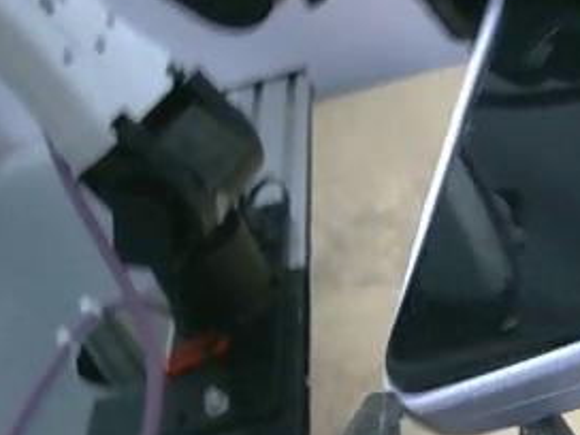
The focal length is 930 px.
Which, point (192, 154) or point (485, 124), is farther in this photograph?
point (192, 154)

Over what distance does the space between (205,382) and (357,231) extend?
0.499 ft

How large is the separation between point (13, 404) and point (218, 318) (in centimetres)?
14.1

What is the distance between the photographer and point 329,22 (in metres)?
0.79

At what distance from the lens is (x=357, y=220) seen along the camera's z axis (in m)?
0.64

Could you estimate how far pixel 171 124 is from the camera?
49.6cm

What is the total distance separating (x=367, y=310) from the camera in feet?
1.84

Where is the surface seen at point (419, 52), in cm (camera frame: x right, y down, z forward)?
(10.9, -13.7, 78.4)

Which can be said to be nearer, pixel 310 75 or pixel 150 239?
pixel 150 239

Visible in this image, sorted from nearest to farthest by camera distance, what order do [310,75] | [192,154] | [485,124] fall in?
[485,124] < [192,154] < [310,75]

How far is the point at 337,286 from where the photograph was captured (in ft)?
1.93

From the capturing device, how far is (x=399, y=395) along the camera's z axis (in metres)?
0.14

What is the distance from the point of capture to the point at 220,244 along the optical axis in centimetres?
53.5

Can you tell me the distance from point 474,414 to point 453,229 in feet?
0.12

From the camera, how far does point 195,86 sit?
511 mm

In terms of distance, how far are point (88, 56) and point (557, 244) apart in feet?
1.26

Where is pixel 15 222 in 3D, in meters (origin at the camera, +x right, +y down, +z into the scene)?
(-0.206, 0.007, 0.773)

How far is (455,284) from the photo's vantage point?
0.483 ft

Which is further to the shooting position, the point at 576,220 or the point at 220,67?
the point at 220,67

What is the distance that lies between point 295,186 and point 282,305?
137mm

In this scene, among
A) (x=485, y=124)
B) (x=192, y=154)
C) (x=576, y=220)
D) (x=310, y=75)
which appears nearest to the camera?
(x=576, y=220)

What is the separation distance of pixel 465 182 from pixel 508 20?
0.05 m

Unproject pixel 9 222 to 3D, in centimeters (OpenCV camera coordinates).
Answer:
(-21.2, 0.7, 77.7)
